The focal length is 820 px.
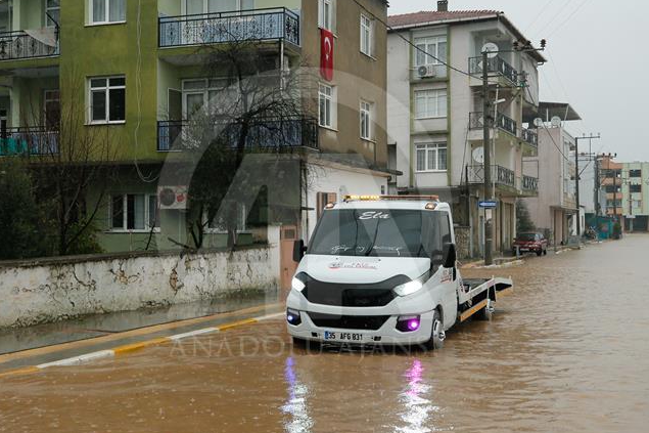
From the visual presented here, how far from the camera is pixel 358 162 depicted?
102 ft

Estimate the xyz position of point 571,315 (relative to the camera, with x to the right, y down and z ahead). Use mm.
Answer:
(5006, 2007, 16784)

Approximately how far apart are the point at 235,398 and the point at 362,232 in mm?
4426

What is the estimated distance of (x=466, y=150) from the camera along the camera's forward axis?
50.1 meters

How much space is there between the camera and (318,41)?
27906mm

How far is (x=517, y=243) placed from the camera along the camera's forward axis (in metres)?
50.4

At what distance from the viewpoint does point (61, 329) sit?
1314 centimetres

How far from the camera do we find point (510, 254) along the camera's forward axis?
2063 inches

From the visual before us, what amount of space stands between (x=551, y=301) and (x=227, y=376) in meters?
12.3

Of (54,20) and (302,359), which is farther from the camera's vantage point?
(54,20)

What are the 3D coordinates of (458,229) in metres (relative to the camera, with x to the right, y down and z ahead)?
(7.27, 0.72, 44.88)

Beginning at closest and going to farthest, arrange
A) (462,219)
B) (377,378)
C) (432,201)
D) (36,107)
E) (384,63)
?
1. (377,378)
2. (432,201)
3. (36,107)
4. (384,63)
5. (462,219)

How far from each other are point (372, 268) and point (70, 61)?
19451 mm

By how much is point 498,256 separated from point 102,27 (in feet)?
94.7

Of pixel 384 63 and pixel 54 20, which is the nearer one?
pixel 54 20

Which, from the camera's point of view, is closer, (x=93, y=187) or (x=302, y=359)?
(x=302, y=359)

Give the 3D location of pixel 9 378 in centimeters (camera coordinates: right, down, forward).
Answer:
(-359, 184, 931)

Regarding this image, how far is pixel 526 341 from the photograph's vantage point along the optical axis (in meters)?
13.1

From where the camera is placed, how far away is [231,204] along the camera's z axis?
2190 cm

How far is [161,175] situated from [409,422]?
19909 millimetres

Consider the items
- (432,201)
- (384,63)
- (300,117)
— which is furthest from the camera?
(384,63)

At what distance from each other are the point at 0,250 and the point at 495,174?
39849mm

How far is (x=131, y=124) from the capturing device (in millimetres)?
26790
